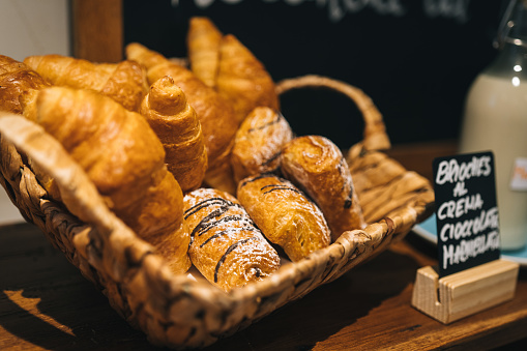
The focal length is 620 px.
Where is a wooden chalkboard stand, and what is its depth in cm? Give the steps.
Pixel: (464, 290)
Endpoints: (412, 301), (517, 279)
Span in pixels = sqrt((517 - 412)^2 + (301 - 279)^2) = 107 px
Actual span: about 7.8 cm
Depth = focal length * actual span / span in pixels = 620 * 7.8 / 107 = 45.2 cm
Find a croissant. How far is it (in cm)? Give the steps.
Pixel: (120, 166)
Endpoints: (58, 87), (188, 267)
Span in pixels = sqrt((188 - 58)^2 + (267 - 87)^2) = 222 px
Actual span: about 12.5 cm
Depth = focal length * actual span / span in pixels = 620 * 12.5 / 222 = 34.9 cm
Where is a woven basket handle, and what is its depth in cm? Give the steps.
Pixel: (355, 95)
Endpoints: (287, 79), (389, 142)
Span in pixels = sqrt((389 - 287)^2 + (142 - 79)^2) = 120 px
Actual span: about 10.8 cm
Depth = focal length * actual span / span in pixels = 620 * 10.8 / 120 = 55.8 cm
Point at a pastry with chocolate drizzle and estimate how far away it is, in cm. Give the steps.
Pixel: (324, 180)
Endpoints: (295, 138), (355, 228)
Span in pixels = sqrt((355 - 295)^2 + (228 - 138)^2) = 108 px
Actual span: about 7.7 cm
Depth = focal length * actual span / span in pixels = 620 * 7.7 / 108 = 44.2 cm
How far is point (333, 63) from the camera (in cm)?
69.6
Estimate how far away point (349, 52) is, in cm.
70.3
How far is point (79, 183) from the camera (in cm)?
32.2
